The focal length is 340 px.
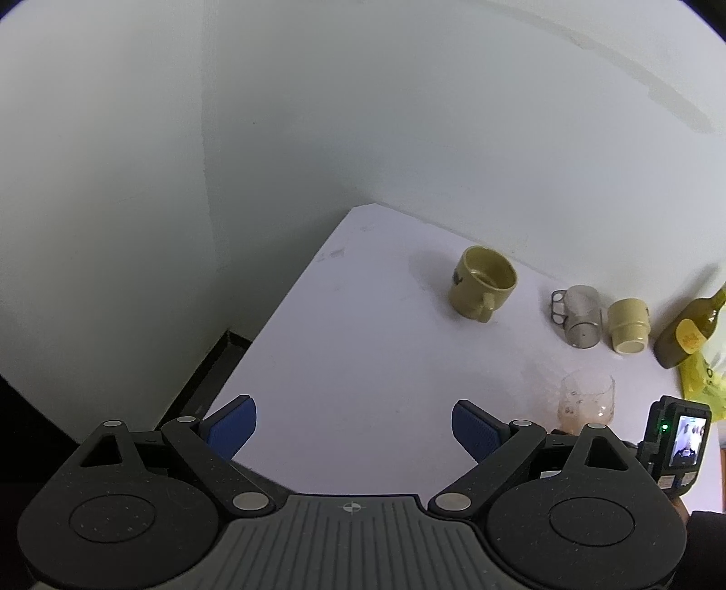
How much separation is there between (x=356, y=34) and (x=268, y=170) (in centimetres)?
31.3

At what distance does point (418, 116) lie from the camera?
1.439ft

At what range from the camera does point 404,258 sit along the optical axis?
1.631ft

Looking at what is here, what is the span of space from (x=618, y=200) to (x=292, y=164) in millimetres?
577

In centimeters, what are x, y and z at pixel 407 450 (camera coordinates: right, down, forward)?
(5.4, 14.7, 33.4)

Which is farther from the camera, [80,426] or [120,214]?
[80,426]

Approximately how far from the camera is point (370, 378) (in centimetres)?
37.9

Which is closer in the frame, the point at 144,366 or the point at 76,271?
the point at 76,271

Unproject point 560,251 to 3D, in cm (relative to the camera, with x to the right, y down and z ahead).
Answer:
(36.1, -10.9, 50.8)

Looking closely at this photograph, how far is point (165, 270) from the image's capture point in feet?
2.119

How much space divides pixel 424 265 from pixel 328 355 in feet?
0.681

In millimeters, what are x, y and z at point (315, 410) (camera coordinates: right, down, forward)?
(-44, 106, 350)

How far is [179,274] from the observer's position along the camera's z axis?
696mm

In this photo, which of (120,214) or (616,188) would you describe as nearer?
(616,188)

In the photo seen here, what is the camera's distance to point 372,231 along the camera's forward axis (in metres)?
0.523

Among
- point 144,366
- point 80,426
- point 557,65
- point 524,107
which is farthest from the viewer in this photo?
point 144,366

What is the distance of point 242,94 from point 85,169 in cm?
30.0

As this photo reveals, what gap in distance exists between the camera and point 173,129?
0.475 metres

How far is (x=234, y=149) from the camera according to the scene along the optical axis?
0.573 m

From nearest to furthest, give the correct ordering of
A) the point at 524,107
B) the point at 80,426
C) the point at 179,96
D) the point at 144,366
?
the point at 524,107
the point at 179,96
the point at 80,426
the point at 144,366

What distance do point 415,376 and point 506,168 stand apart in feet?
1.136

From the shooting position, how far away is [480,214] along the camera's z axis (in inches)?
20.61

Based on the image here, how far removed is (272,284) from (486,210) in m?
0.554
